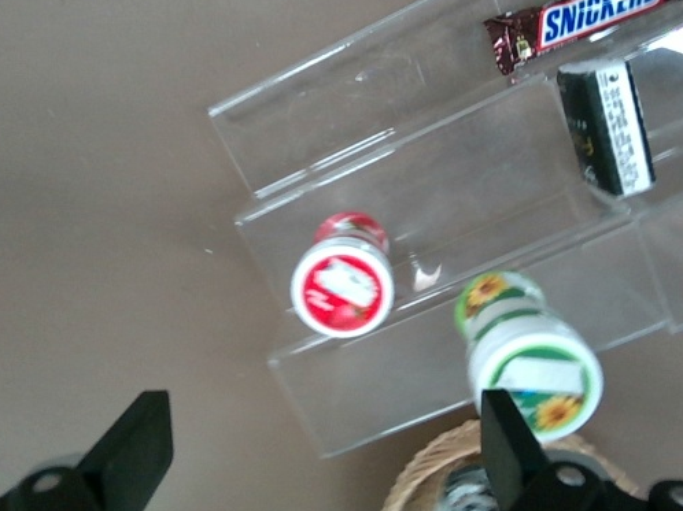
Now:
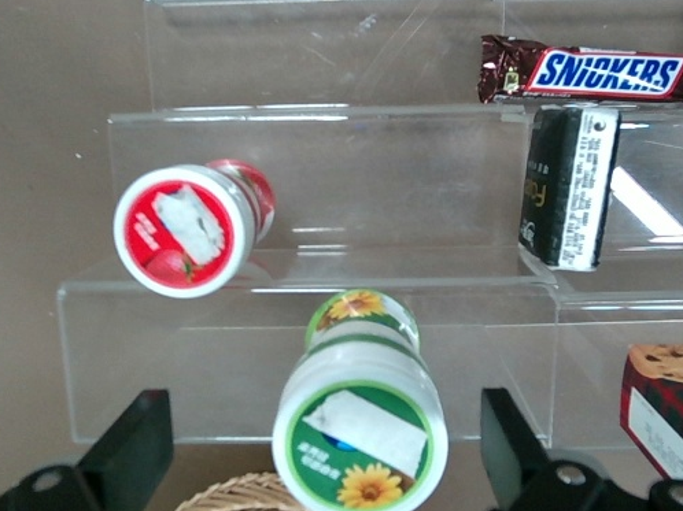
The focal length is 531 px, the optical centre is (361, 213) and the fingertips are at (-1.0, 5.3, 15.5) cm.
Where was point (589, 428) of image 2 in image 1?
out of view
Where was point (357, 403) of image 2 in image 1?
[525, 363]
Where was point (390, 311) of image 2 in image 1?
[512, 283]
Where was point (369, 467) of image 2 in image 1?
[552, 398]
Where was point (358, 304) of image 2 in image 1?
[487, 288]
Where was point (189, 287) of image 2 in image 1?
[365, 324]
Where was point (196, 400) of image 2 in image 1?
[396, 398]
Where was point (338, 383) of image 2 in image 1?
[508, 356]
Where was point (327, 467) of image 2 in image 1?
[522, 409]
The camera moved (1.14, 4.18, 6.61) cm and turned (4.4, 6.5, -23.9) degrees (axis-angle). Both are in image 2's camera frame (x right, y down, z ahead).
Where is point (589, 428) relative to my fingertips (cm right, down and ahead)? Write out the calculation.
Match in image 1: out of view, so can't triangulate
Depth by eye ≈ 25.2 cm
Right of the camera = (x - centre x) × depth / focal length = (589 - 361) × 25.2 / 531 = 10.8 cm
Down from the camera = (y - centre y) × depth / focal length = (428 - 213) × 25.2 / 531 = 10.2 cm
Offset = (right, down, depth) - fingertips = (10.8, 10.2, 25.2) - (-1.0, 5.3, 15.5) = (11.8, 4.9, 9.7) cm
Between the fingers? no
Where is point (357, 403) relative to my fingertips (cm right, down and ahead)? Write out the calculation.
Match in image 1: (525, 363)
Lens distortion: small
Corrected for the turn = (525, 363) rotated by (-4.4, -6.5, 23.9) degrees = (383, 446)
Shift in y = 446 - 403 = 43 px
Pixels from centre = 446 - 213 = 233 px
Depth = (focal length × move down - pixels from centre × move ahead) / shift = (531 × 4.18 - 233 × 6.61) / 43 = (2219.58 - 1540.13) / 43 = 679.45 / 43 = 15.8 cm
Right of the camera = (x - centre x) × depth / focal length = (357 - 361) × 15.8 / 531 = -0.1 cm
Down from the camera = (y - centre y) × depth / focal length = (403 - 213) × 15.8 / 531 = 5.7 cm
Offset = (right, down, depth) - fingertips = (-0.1, 5.7, 15.8) - (-1.0, 5.3, 15.5) = (0.9, 0.4, 0.3) cm
Between the fingers? yes
